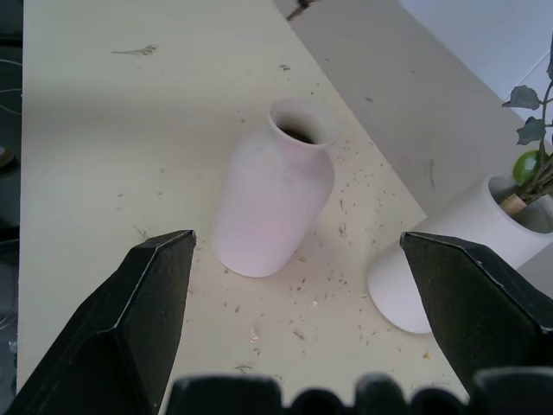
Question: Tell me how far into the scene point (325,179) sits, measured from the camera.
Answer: about 22.8 cm

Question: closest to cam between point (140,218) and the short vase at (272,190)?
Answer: the short vase at (272,190)

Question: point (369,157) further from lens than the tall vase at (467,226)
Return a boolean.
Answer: true

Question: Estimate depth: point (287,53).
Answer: about 56.2 cm

